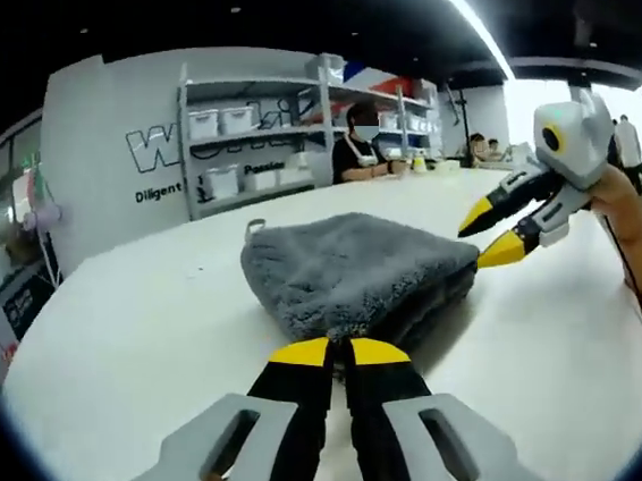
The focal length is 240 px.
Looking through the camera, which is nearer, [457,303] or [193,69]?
[457,303]

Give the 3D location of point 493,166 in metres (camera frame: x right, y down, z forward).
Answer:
(2.043, -0.876, 2.221)

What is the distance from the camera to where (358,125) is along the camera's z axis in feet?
4.767

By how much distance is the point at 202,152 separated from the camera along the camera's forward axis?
223.7cm

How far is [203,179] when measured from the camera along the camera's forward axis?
90.56 inches

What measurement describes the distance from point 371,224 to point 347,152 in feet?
4.513

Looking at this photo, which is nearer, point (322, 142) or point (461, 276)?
point (461, 276)

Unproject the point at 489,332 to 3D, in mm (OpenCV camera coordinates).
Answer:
(142, 81, 158)

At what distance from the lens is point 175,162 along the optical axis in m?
2.081

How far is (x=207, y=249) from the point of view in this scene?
1.652ft

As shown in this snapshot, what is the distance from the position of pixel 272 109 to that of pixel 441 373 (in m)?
3.088

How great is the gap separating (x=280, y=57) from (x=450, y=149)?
13.356 feet

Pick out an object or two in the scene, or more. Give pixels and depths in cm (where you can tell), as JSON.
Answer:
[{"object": "round white table", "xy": [140, 335]}, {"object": "grey lettered wall", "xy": [117, 142]}, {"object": "person", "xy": [361, 148], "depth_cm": 153.5}, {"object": "grey fluffy towel", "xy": [349, 269], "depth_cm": 17.5}]

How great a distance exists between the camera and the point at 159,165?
77.92 inches

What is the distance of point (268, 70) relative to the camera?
96.16 inches

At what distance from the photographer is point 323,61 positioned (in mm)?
2254

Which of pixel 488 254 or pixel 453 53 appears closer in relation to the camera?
pixel 488 254

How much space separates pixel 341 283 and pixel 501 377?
13.9 cm
